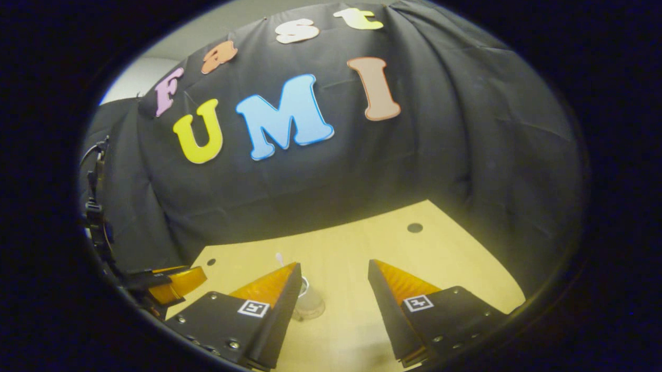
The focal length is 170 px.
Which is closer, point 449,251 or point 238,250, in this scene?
point 449,251

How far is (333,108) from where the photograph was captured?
1.835 ft

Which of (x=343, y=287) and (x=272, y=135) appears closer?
(x=343, y=287)

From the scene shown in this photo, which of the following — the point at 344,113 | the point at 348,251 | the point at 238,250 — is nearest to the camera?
the point at 348,251

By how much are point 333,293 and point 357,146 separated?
1.821 feet

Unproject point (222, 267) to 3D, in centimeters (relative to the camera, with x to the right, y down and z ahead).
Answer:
(-45.9, 38.8, 52.0)

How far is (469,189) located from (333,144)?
0.63 meters

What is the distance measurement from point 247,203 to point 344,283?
552mm

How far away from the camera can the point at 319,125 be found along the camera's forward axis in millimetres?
582

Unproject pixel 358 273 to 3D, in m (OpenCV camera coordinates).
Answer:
(0.074, 0.267, 0.394)

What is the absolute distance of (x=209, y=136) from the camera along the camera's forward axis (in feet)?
1.87

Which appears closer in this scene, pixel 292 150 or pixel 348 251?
pixel 348 251

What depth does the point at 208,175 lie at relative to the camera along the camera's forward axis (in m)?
0.62

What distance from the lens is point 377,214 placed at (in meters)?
0.69

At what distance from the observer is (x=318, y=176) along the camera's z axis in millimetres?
651

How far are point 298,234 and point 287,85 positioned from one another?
2.282 ft

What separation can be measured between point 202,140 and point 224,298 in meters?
0.79

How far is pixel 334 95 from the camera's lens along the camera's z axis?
1.774 feet

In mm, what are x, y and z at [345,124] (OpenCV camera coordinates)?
(53, -256, 581)

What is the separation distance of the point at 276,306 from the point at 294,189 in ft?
2.01

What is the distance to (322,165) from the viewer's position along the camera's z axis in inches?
25.04

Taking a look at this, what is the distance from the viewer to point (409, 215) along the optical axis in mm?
581

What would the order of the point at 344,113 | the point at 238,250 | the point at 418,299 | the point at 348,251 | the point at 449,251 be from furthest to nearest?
the point at 238,250 > the point at 344,113 > the point at 348,251 > the point at 449,251 > the point at 418,299
